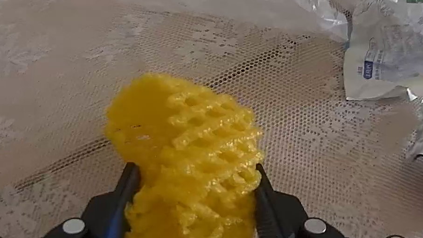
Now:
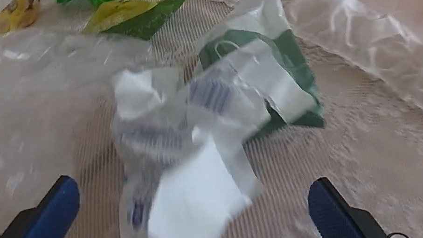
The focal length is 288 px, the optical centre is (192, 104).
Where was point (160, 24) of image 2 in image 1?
out of view
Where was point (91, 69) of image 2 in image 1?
out of view
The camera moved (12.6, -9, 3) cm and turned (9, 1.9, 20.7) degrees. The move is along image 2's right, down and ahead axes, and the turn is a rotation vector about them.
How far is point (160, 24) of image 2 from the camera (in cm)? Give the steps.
Same point in image 1: out of view, so can't triangulate
Depth by eye ≈ 22.0 cm
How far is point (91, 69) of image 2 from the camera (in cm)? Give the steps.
Same point in image 1: out of view, so can't triangulate
Depth by eye ≈ 14.4 cm
